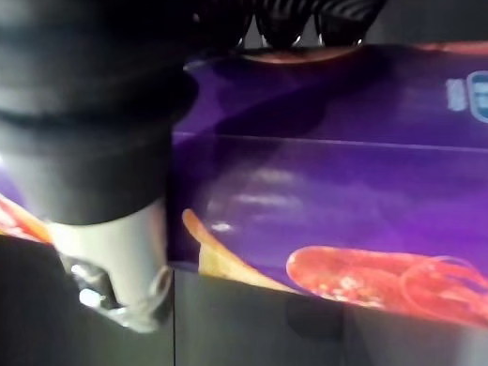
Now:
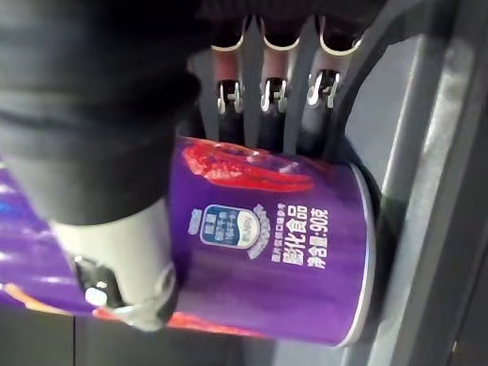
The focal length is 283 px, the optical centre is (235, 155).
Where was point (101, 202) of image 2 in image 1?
on the gripper
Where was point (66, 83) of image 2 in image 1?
on the gripper
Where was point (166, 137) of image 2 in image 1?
on the gripper
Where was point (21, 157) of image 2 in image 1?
on the gripper
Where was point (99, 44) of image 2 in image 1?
on the gripper
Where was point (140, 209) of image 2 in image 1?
on the gripper
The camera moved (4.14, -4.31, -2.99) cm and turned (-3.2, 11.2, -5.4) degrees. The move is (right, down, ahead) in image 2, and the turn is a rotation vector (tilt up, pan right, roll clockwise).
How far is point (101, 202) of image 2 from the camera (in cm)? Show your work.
In image 1: it moves with the camera, so can't triangulate
Estimated depth ≈ 6.1 cm
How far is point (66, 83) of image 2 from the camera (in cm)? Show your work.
In image 1: it moves with the camera, so can't triangulate
Estimated depth ≈ 4.4 cm
